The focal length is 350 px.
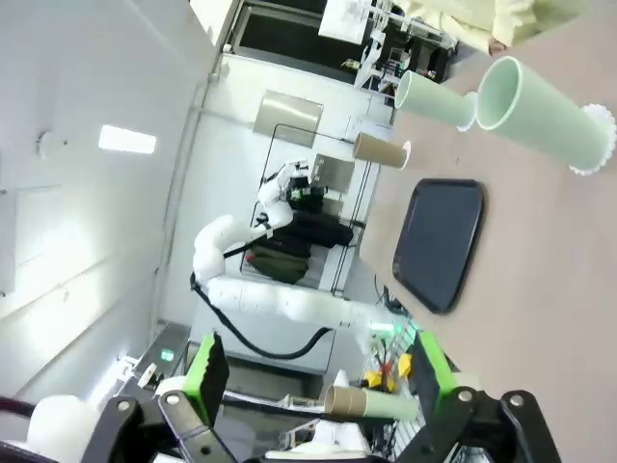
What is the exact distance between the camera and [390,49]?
9.120 feet

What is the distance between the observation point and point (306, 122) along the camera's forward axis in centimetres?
412.0

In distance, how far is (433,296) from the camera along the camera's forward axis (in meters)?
0.669

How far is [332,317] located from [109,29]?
7.297ft

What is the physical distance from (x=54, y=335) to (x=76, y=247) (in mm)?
678

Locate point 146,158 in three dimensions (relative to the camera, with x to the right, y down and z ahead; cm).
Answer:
(-156.9, -78.4, 300.8)

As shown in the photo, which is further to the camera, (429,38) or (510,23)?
(429,38)

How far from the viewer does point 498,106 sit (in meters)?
0.337

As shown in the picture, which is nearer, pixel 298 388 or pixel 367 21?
pixel 367 21

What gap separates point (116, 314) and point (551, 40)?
3862 millimetres

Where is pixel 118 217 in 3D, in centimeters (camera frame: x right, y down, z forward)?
(-169.5, -20.7, 274.5)

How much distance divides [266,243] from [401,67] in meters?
2.459

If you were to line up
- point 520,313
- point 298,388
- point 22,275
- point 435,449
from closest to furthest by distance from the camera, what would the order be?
point 435,449, point 520,313, point 22,275, point 298,388

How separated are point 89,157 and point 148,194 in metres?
1.252

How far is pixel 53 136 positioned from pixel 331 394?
1.943 m

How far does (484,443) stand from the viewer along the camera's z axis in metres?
0.091

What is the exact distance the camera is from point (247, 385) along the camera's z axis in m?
4.862

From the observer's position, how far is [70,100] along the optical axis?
5.392 feet

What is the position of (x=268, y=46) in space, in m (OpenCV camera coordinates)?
(-0.559, -2.565, 4.099)

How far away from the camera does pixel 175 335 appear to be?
4549 mm

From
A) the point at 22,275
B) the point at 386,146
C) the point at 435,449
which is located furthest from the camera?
the point at 22,275

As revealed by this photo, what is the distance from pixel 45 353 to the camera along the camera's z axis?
6.124ft

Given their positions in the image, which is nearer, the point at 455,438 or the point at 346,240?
the point at 455,438
